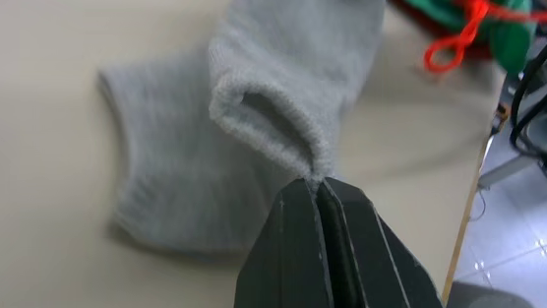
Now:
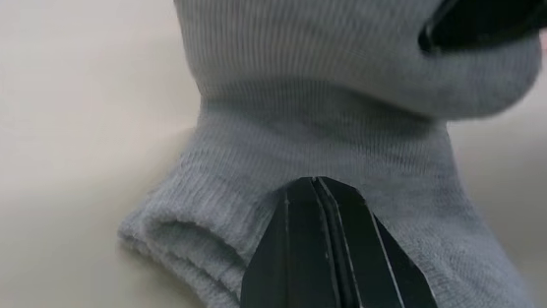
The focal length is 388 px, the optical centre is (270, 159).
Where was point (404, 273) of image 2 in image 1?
on the gripper
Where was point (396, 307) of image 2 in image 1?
on the gripper
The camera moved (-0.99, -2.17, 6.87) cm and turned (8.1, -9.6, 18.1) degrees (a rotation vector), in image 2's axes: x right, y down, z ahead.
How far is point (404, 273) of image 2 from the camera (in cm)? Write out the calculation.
Same point in image 1: it moves with the camera, so can't triangulate
Depth by eye ≈ 6.3 cm
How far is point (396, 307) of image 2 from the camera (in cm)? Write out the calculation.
Same point in image 1: it moves with the camera, so can't triangulate
Depth by eye ≈ 5.7 cm
